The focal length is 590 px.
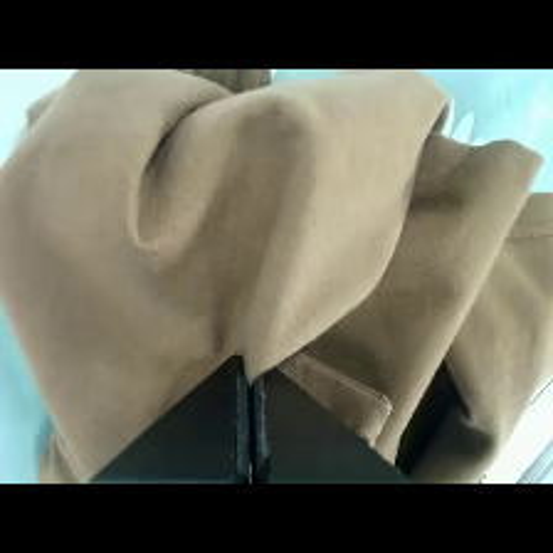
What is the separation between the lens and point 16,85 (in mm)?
184

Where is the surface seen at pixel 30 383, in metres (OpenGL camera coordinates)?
(-0.084, -0.036, -0.220)

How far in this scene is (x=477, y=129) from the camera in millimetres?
328

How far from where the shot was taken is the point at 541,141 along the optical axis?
1.210 feet

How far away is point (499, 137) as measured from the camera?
0.34 m

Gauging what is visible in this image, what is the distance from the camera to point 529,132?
14.06 inches

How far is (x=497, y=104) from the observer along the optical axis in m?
0.33

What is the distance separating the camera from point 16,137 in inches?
7.44

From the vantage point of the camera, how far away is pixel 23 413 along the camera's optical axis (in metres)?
0.22

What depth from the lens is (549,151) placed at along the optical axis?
1.238 ft
